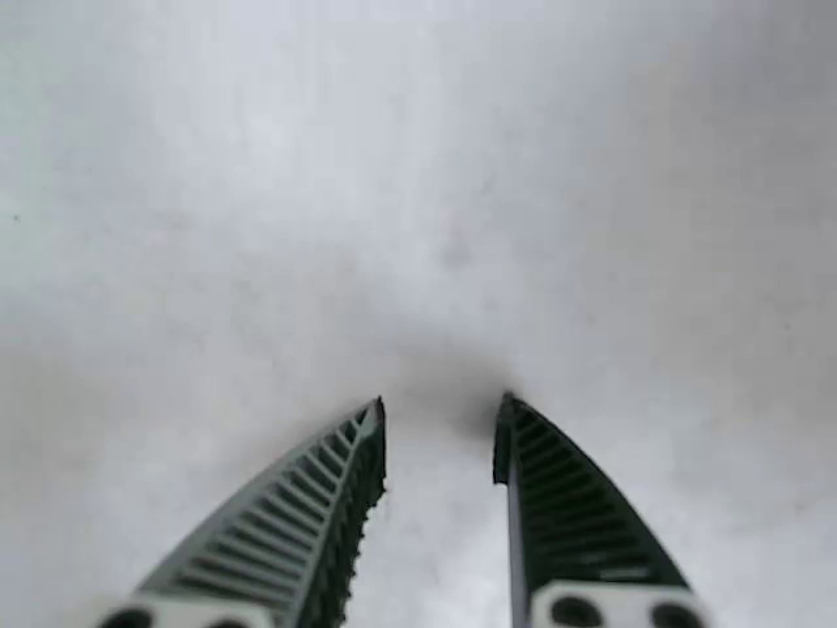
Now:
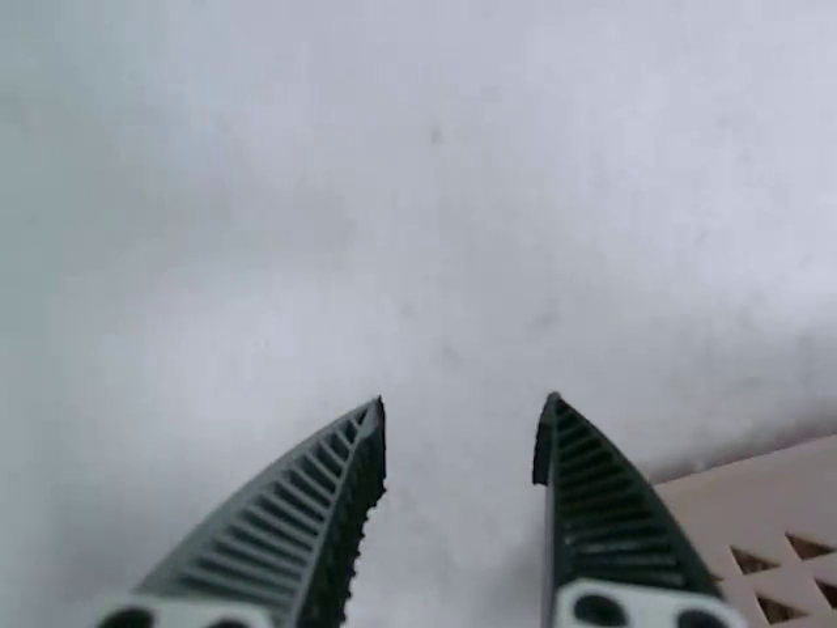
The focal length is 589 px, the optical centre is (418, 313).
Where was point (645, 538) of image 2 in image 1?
on the gripper
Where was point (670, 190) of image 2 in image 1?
out of view
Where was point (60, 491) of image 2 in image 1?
out of view
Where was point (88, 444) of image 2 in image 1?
out of view
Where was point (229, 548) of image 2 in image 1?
on the gripper
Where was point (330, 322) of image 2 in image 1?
out of view
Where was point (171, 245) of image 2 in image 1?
out of view
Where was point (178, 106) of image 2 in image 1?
out of view
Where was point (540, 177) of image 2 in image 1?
out of view
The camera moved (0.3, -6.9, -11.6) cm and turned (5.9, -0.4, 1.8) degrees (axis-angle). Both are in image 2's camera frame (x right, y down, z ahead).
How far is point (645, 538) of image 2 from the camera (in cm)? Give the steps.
In image 1: it moves with the camera, so can't triangulate
Depth ≈ 8.7 cm
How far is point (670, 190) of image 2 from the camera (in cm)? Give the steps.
In image 1: out of view, so can't triangulate
Depth ≈ 21.3 cm
